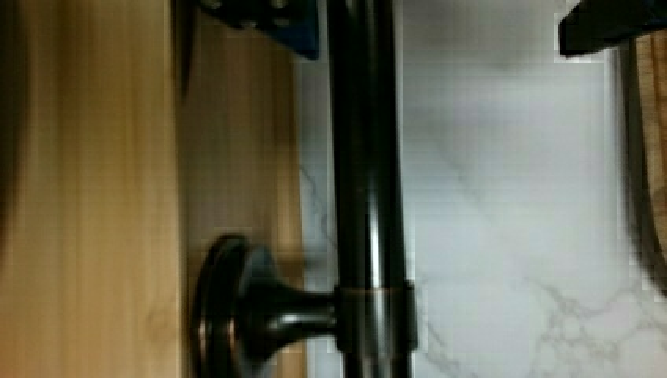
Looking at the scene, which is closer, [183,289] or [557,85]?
[183,289]

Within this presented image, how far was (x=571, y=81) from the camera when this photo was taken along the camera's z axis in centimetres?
22.3

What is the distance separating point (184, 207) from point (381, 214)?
58mm

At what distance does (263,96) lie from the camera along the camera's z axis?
0.20m

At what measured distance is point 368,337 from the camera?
142mm

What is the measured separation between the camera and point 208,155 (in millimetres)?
148

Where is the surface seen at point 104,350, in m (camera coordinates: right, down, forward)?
(-0.055, 0.038, 0.112)

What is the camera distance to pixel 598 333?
0.717 feet

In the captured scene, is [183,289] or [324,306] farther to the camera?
[324,306]

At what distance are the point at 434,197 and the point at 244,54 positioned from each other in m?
0.11

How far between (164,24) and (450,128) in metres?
0.15

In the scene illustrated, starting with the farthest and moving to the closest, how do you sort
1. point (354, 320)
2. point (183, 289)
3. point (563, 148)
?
point (563, 148) → point (354, 320) → point (183, 289)

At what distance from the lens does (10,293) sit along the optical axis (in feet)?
0.39

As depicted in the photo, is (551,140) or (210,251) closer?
(210,251)

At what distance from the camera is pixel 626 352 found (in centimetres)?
21.6

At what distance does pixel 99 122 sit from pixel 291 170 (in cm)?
12.0

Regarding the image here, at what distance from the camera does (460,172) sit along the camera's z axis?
231 mm

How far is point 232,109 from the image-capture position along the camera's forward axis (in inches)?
6.61

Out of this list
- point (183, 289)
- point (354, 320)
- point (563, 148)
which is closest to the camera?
point (183, 289)

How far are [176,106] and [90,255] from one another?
41 millimetres

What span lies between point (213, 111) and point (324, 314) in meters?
0.07

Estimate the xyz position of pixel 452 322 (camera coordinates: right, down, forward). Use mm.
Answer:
(53, 65, 230)

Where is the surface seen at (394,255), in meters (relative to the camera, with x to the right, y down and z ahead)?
(0.016, 0.022, 0.146)
